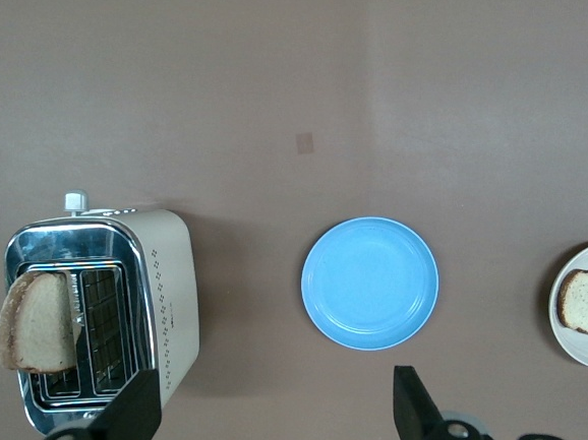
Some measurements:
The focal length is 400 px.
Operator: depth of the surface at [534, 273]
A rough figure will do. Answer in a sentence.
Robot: From the look of it, the surface at [534, 273] is 58 cm from the camera.
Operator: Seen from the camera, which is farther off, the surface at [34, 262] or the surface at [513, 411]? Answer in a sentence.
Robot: Of the surface at [34, 262] and the surface at [513, 411], the more remote from the camera is the surface at [513, 411].
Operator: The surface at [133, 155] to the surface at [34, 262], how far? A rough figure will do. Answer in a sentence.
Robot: Between the surface at [133, 155] and the surface at [34, 262], the distance is 22 cm.
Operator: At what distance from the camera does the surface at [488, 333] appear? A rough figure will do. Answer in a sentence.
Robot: The surface at [488, 333] sits 59 cm from the camera.
